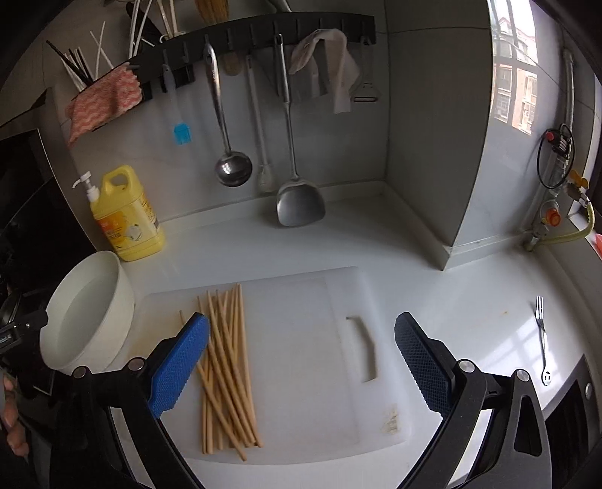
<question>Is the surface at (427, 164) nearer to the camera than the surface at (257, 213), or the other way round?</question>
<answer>the surface at (427, 164)</answer>
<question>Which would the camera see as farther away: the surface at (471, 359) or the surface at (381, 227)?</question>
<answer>the surface at (381, 227)</answer>
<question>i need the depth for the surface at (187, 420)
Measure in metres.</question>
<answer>0.21 m</answer>
